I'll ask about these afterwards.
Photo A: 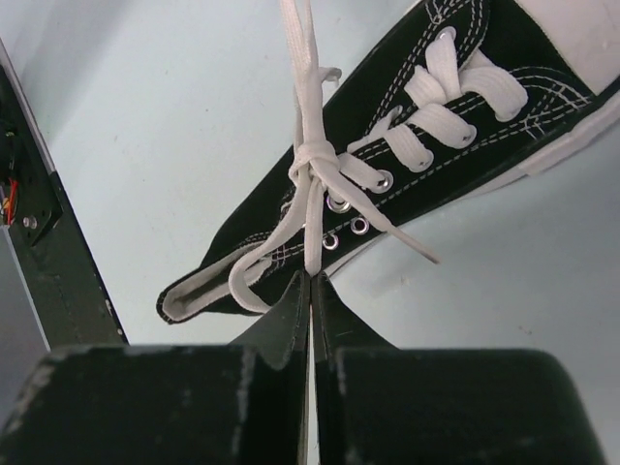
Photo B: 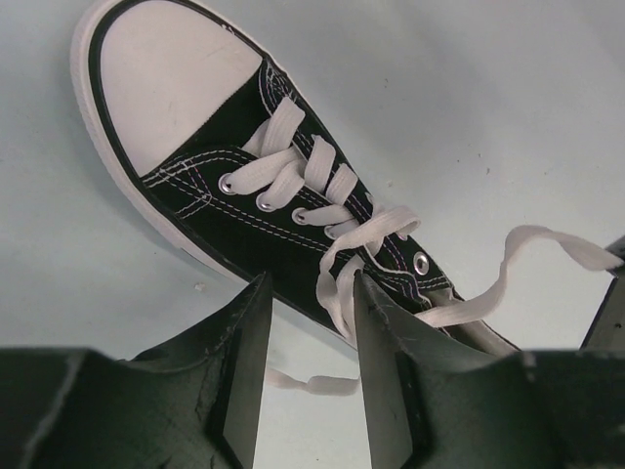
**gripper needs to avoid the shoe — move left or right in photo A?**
left

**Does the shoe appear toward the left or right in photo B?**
left

